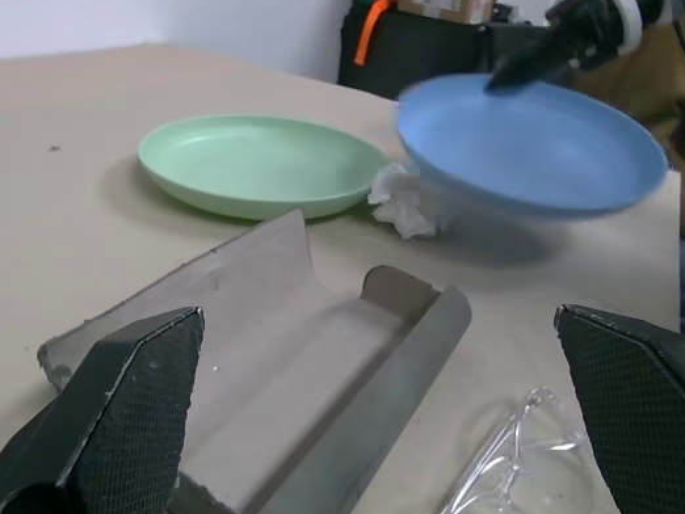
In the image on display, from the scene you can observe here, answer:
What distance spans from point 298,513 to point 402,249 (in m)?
0.215

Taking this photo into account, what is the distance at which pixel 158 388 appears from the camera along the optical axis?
7.8 centimetres

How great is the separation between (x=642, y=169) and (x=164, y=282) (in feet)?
1.010

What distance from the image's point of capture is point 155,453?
7.5 cm

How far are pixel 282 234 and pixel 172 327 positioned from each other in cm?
16.6

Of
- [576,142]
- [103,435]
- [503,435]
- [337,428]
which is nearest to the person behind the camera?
[103,435]

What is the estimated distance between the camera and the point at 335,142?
45.1cm

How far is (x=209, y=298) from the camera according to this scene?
0.697 feet

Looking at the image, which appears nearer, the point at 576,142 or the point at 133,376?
the point at 133,376

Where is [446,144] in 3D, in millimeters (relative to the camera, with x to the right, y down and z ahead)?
(74, -80, 374)

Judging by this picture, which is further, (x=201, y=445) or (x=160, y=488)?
(x=201, y=445)

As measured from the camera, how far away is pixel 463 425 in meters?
0.209

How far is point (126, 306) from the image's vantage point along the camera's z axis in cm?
17.7

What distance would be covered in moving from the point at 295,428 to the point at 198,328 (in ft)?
0.353

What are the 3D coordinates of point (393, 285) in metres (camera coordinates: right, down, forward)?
(0.025, 0.014, 0.258)

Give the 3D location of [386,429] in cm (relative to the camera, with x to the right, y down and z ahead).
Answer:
(1.5, 6.0, 17.7)

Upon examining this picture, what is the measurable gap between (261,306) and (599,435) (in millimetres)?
176

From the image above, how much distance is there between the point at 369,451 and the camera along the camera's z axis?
0.542 ft

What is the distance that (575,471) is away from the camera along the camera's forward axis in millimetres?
193

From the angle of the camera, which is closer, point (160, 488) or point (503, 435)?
point (160, 488)

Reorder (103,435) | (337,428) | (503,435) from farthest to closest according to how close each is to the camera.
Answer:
1. (503,435)
2. (337,428)
3. (103,435)

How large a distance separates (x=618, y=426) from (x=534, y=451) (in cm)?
13.4

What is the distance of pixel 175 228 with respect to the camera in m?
0.320
